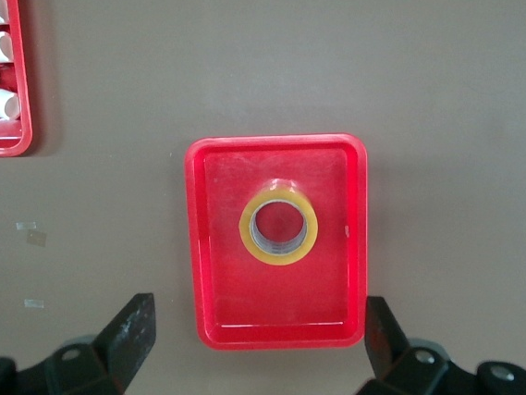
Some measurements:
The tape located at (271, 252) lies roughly 36.6 cm from the fingertips.
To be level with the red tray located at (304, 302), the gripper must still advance 39.9 cm.
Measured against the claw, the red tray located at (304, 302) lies right.
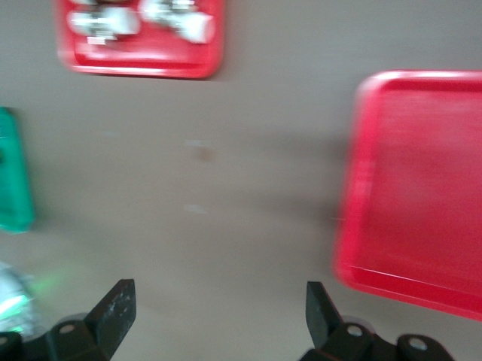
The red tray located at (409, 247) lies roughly 39.6 cm from the fingertips.
